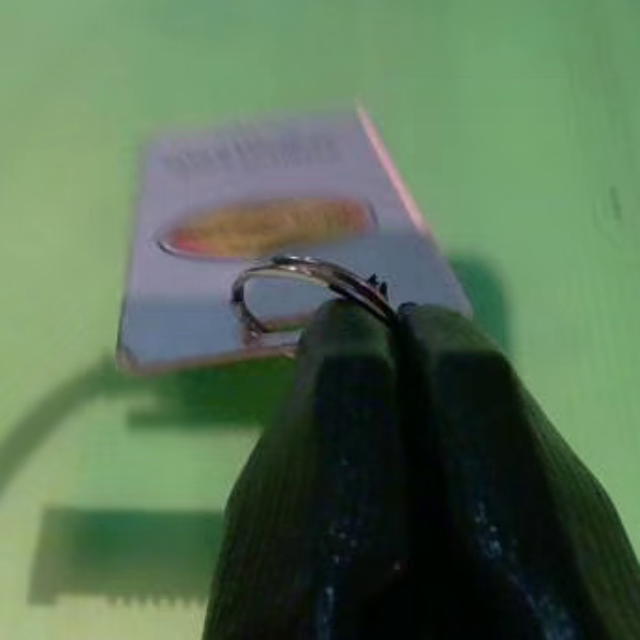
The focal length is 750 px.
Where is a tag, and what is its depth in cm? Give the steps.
Location: (268, 237)
Endpoints: (132, 259), (419, 215)
Span in the image = √((419 − 132)² + (259 − 215)²) = 290 px
True span ≈ 5.5 cm
Depth = focal length × true span / span in the image = 750 × 5.5 / 290 = 14.2 cm
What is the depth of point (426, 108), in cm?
16.3
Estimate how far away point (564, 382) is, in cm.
13.8
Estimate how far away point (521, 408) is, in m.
0.070
